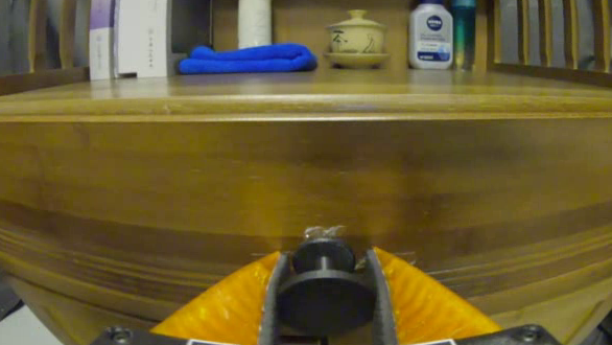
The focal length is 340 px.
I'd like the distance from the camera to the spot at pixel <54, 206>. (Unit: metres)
About 0.150 metres.
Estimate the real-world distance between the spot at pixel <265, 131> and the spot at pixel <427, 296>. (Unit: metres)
About 0.094 metres.
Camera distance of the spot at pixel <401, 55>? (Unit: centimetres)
About 47.9 centimetres.
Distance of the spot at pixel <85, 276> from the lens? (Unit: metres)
About 0.167 metres.
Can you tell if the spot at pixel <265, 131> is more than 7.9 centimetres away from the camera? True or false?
True.
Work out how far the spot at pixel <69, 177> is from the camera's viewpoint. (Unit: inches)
About 5.6 inches.
